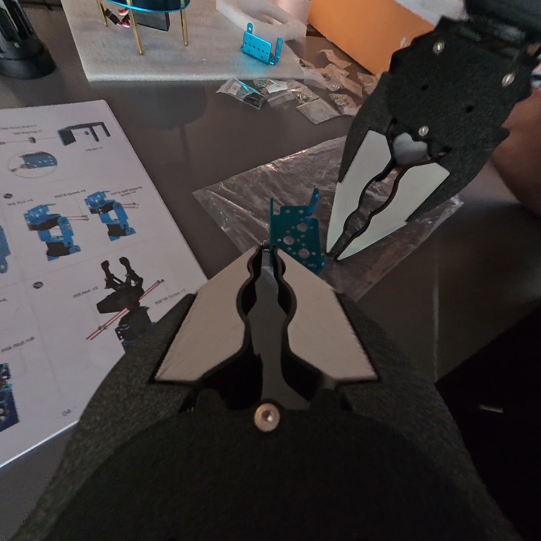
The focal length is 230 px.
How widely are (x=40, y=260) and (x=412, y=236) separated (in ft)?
1.12

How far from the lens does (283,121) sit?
0.30 m

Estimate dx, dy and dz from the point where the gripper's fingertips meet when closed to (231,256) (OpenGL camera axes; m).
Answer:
(-0.034, -0.002, -0.046)

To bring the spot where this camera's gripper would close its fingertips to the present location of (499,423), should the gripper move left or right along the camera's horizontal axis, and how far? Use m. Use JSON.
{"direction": "right", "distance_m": 0.173}

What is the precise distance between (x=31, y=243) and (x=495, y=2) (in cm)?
28.3

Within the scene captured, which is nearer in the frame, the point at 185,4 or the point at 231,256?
the point at 231,256

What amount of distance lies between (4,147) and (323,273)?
0.30m

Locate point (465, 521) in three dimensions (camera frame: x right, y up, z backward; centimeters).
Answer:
(3.3, -4.2, -3.8)

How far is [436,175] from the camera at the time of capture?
16.0 centimetres

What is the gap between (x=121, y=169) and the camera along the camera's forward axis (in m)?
0.21

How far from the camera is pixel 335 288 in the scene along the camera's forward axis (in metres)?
0.21

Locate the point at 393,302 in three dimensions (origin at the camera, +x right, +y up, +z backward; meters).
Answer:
(0.116, -0.030, -0.214)

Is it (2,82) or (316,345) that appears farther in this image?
(2,82)

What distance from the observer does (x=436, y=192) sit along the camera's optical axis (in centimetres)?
16.3

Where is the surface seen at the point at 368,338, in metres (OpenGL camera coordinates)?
(0.033, -0.022, -0.075)

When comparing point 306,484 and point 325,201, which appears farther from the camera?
point 325,201

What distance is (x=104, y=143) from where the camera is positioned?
8.71 inches

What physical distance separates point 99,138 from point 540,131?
456mm

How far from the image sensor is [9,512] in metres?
0.11

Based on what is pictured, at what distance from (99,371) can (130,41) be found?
40.2cm

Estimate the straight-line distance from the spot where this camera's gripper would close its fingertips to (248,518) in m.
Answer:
0.13

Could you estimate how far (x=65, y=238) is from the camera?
0.568ft

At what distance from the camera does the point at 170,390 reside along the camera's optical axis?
6.0cm

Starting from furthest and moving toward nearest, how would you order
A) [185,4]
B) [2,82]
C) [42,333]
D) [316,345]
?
[185,4] > [2,82] > [42,333] > [316,345]

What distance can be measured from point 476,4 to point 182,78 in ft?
1.03

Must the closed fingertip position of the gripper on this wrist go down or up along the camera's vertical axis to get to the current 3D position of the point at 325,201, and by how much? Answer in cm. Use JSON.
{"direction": "up", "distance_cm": 6.2}

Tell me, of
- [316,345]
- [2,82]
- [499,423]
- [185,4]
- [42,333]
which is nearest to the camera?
[316,345]
